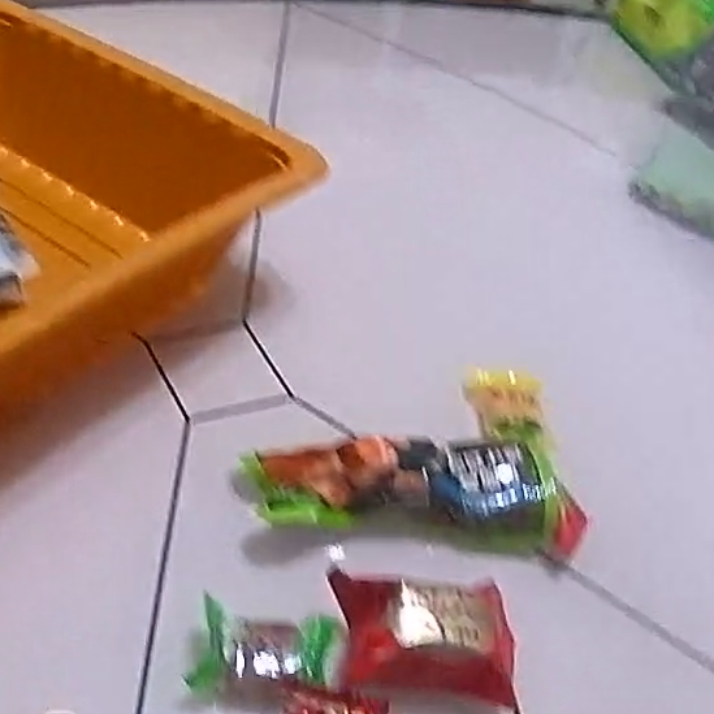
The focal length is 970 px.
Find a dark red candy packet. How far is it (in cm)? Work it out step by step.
Location: (435, 637)
Edges: (348, 638), (514, 650)
Apparent size = √((514 - 348)² + (650 - 638)²) = 166 px
True size ≈ 5.2 cm
Depth = focal length × true size / apparent size = 970 × 5.2 / 166 = 30.4 cm
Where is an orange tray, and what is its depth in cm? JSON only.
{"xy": [130, 178], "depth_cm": 41.8}
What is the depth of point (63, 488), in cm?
33.1
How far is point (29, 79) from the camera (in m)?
0.43
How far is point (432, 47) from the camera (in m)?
0.64
